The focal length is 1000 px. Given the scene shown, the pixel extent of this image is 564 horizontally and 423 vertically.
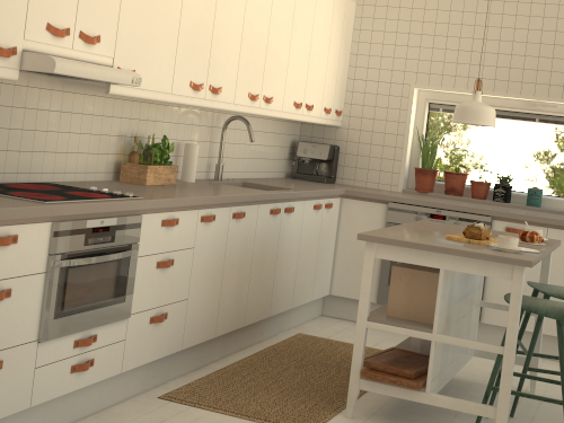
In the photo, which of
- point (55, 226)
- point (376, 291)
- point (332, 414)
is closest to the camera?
point (55, 226)

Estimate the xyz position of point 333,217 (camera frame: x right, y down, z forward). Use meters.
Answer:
(0.36, 0.04, 7.05)

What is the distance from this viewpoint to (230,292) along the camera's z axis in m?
5.46

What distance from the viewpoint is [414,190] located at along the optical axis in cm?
761

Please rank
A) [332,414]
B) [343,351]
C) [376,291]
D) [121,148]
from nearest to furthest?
[332,414], [121,148], [343,351], [376,291]

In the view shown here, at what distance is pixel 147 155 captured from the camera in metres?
5.17

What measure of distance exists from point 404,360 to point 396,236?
24.4 inches

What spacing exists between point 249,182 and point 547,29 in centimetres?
247

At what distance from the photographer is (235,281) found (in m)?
5.49

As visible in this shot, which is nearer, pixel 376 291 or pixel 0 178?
pixel 0 178

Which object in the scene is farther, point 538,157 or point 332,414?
point 538,157

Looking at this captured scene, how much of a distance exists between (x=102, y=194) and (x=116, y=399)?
0.95 meters

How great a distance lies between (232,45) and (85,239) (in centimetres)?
201

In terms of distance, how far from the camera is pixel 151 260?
14.8 ft

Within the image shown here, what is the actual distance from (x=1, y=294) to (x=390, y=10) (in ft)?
15.9

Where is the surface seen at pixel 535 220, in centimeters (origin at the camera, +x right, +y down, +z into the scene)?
(166, 5, 668)

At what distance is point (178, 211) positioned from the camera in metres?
4.70

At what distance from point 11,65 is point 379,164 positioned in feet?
14.2

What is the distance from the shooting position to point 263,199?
5632 mm

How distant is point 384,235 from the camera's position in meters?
4.78

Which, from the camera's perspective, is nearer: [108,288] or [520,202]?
[108,288]

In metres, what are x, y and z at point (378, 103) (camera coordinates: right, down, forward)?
(0.73, -0.83, 7.61)

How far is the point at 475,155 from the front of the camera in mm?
7554
